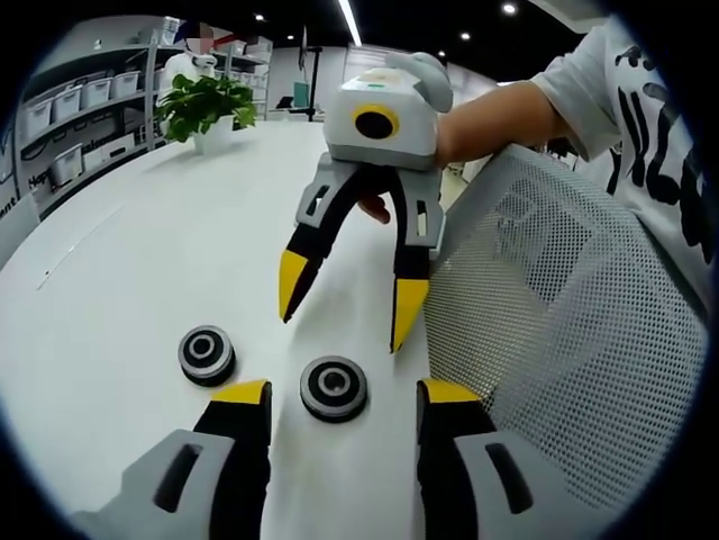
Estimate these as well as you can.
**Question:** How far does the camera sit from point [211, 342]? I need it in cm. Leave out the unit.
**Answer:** 14

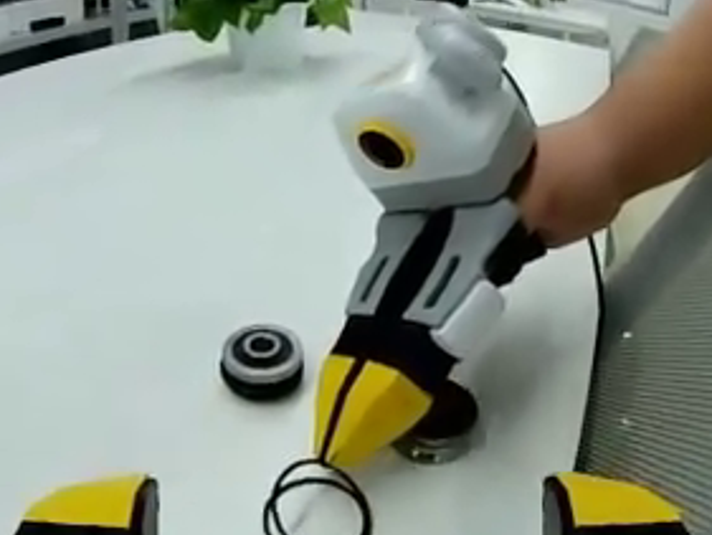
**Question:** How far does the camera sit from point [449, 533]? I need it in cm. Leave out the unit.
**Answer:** 20

